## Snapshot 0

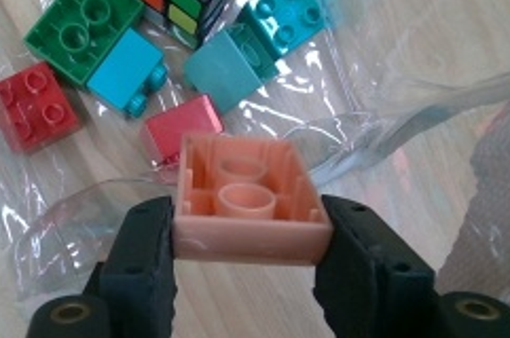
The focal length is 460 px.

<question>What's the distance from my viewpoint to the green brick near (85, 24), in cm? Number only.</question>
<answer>21.1</answer>
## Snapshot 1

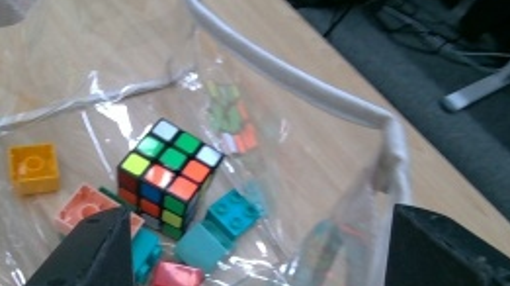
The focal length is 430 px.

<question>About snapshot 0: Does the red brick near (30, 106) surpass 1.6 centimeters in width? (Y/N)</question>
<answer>Y.</answer>
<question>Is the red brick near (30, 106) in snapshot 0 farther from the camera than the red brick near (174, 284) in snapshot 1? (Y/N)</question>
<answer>N.</answer>
